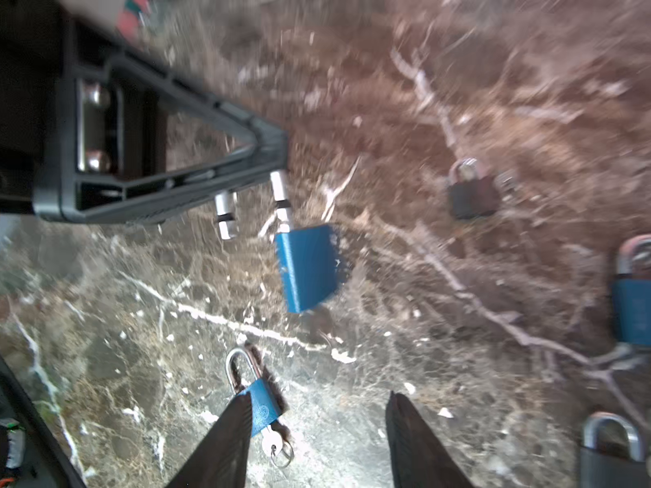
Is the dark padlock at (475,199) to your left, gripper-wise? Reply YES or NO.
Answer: NO
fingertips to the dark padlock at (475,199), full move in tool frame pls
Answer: right by 13.3 centimetres, up by 2.4 centimetres and forward by 15.5 centimetres
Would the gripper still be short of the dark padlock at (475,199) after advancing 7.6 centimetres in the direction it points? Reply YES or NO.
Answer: YES
